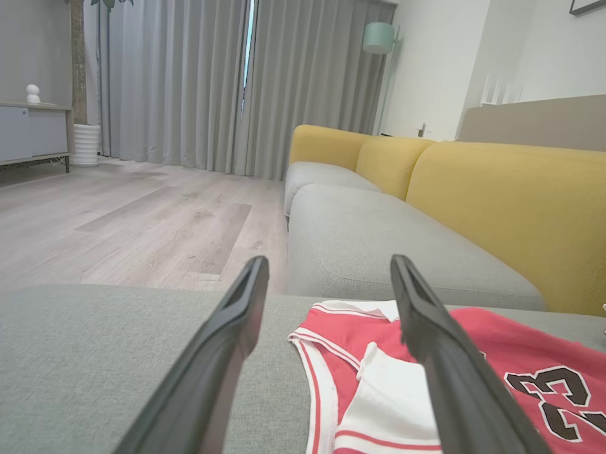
<question>Quick one: depth of the spot at (251, 90)? I need it in feet.</question>
<answer>11.2</answer>
<question>Estimate the camera's range to the spot at (115, 203). I need it in feet.</question>
<answer>6.4</answer>
<question>Please identify which of the spot at (230, 144) and the spot at (70, 135) is nearest the camera.</question>
<answer>spot at (70, 135)</answer>
<question>Can you estimate how far the spot at (497, 185) is from the spot at (469, 236)? I need it in feet.</question>
<answer>0.7</answer>
<question>between the spot at (389, 21) and the spot at (469, 236) which is further from camera</question>
<answer>spot at (389, 21)</answer>
<question>What's the z-distance of the spot at (497, 185) from the camera? I need it in feet.</question>
<answer>3.1</answer>
